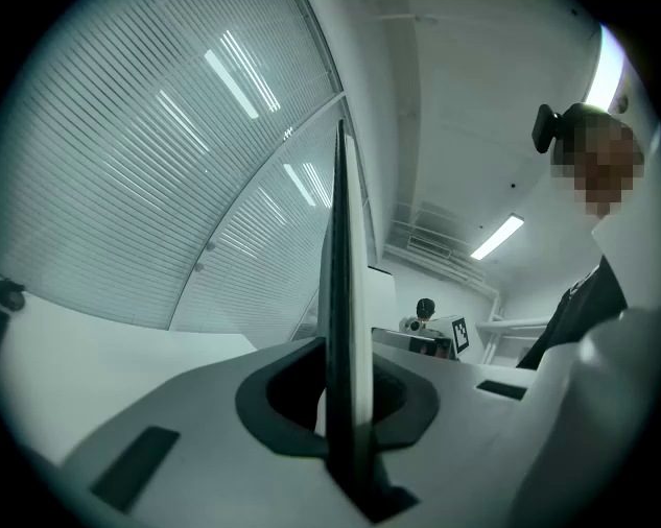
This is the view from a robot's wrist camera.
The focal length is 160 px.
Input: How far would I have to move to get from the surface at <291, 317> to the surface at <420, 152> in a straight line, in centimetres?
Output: 271 centimetres
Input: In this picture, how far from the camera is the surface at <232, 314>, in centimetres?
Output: 85 centimetres
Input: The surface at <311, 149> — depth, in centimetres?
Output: 87 centimetres
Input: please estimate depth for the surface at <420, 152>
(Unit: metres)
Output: 1.79 metres
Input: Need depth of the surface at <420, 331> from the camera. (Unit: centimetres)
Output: 25 centimetres
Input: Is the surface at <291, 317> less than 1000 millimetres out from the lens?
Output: nope
